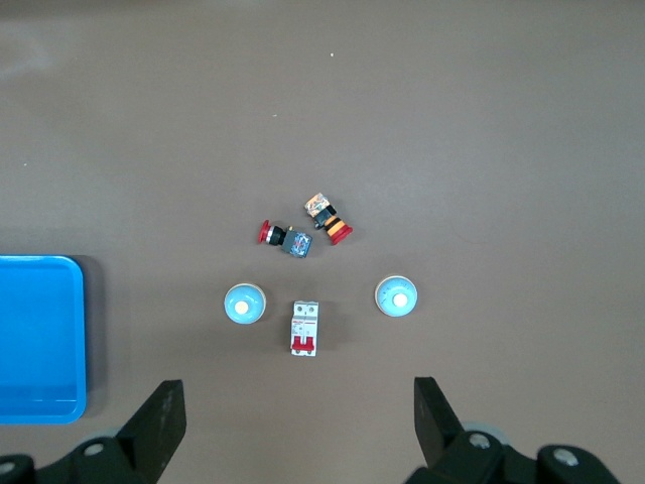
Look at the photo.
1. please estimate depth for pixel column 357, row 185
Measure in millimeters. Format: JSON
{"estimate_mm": 606}
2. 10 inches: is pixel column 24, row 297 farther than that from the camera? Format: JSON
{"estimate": true}
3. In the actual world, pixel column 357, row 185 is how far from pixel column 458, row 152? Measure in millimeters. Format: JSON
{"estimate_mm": 163}
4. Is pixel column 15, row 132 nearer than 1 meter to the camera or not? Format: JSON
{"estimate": true}
